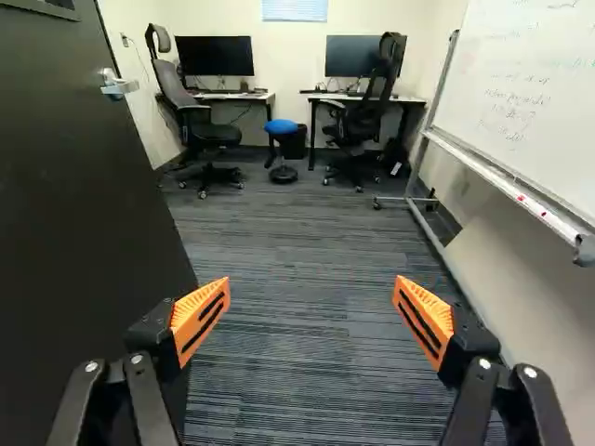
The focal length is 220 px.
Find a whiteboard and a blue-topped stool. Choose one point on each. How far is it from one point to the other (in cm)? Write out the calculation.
Whiteboard: pixel (517, 101), depth ≈ 88.2 cm
Blue-topped stool: pixel (290, 134), depth ≈ 212.7 cm
Offset in the image plane ≈ 109.3 cm
Depth offset = 212.7 − 88.2 = 124.5 cm
Distance = √(offset in the image plane² + depth offset²) = √(109.3² + 124.5²) = 165.7 cm
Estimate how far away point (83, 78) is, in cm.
53.9
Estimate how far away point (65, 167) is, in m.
0.45
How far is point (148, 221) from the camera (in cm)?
78.5
